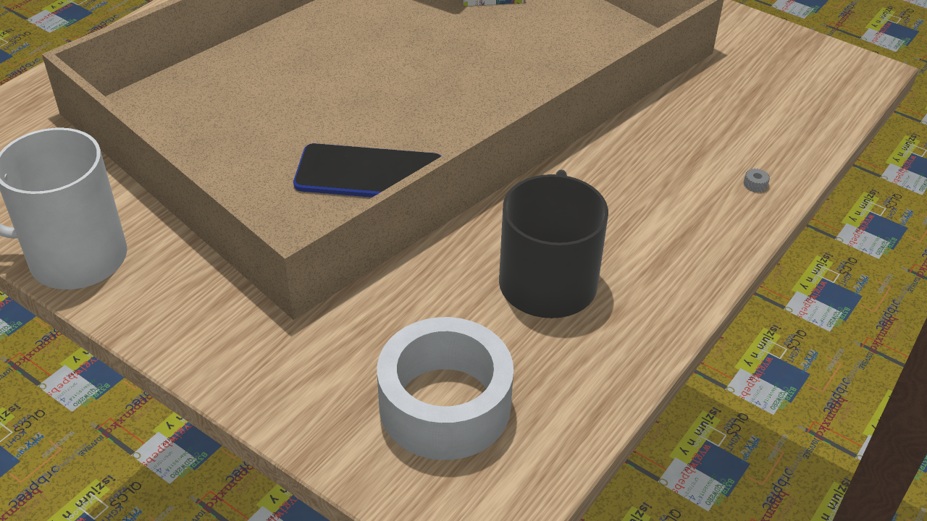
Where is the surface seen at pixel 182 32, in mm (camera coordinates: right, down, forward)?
(-307, -249, 1207)

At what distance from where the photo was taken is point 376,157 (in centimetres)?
110.0

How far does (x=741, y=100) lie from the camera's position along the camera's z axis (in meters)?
1.196

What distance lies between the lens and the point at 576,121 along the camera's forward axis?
1122 mm

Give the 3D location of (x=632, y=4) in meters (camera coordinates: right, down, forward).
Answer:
(0.199, -0.302, 1.300)

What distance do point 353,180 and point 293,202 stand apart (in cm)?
6.1

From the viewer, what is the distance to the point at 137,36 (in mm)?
1167

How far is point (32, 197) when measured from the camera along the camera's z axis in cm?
90.4

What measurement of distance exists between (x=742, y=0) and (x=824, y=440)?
4.735 ft

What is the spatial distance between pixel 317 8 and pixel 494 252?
1.496ft

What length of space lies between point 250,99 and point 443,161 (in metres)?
0.289

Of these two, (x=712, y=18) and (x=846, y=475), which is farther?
(x=846, y=475)

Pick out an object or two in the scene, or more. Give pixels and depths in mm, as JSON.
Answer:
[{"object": "gear", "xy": [756, 180], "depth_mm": 1083}, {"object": "mug", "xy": [547, 265], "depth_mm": 919}]

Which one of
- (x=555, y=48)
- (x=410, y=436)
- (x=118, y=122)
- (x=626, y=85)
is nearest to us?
(x=410, y=436)

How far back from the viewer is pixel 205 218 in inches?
39.20

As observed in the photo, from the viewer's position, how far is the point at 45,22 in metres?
2.824

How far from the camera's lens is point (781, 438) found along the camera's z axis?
1.931 meters

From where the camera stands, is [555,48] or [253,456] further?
[555,48]
